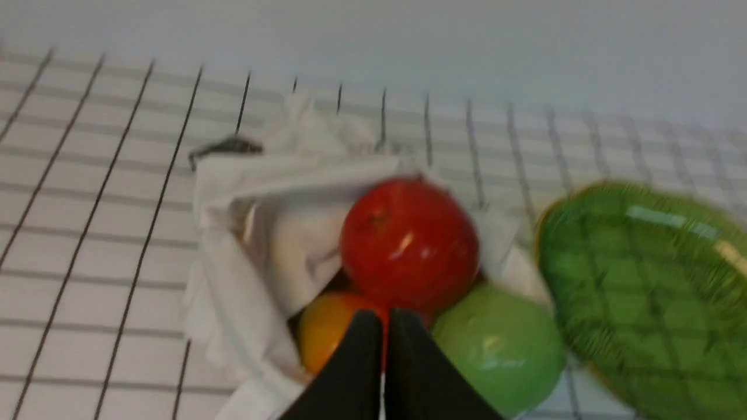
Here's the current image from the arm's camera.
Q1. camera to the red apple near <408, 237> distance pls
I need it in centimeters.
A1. 27.5

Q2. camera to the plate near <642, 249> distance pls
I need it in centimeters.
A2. 49.2

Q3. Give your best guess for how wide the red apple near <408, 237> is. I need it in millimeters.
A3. 79

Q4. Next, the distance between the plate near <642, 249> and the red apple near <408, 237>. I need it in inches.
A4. 12.5

